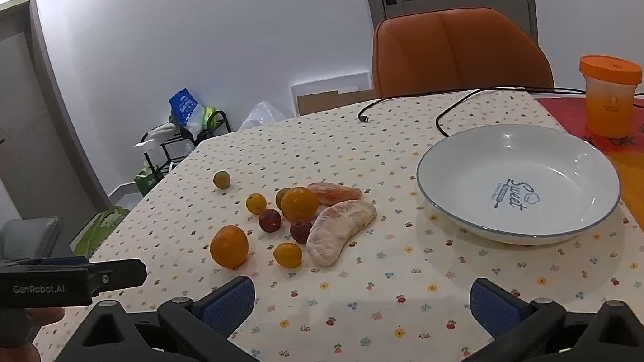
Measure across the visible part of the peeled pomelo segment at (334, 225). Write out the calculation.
True span ≈ 3.8 cm
Opposite edges: (320, 213), (349, 238)
Span in the image = √((349 − 320)² + (238 − 213)²) = 38 px
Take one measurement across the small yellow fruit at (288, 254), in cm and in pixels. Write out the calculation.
True span ≈ 2.5 cm
Opposite edges: (278, 245), (298, 264)
Span in the image = √((298 − 278)² + (264 − 245)²) = 28 px
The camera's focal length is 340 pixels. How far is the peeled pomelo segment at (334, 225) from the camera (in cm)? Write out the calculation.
Distance from the camera = focal length × true span / span in the image = 340 × 3.8 / 38 = 34.0 cm
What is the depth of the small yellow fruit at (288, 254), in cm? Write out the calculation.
Distance from the camera = focal length × true span / span in the image = 340 × 2.5 / 28 = 30.4 cm
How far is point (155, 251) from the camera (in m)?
0.37
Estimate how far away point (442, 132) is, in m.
0.47
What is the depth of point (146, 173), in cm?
201.3
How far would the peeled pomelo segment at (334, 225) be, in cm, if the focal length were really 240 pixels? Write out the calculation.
Distance from the camera = focal length × true span / span in the image = 240 × 3.8 / 38 = 24.0 cm
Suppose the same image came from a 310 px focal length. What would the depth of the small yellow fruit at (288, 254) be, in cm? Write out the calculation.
Distance from the camera = focal length × true span / span in the image = 310 × 2.5 / 28 = 27.7 cm
